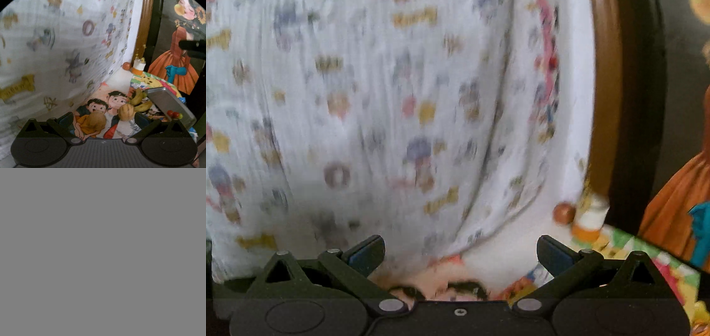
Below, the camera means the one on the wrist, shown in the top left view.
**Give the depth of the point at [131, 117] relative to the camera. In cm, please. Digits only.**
25.6

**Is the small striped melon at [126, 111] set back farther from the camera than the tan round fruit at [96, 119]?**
Yes.

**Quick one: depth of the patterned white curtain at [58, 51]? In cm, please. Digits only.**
12.7

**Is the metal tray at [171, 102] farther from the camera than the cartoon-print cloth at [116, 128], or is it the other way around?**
metal tray

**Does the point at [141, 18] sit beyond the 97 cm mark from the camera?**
No.

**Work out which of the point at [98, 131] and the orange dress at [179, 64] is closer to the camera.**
point at [98, 131]

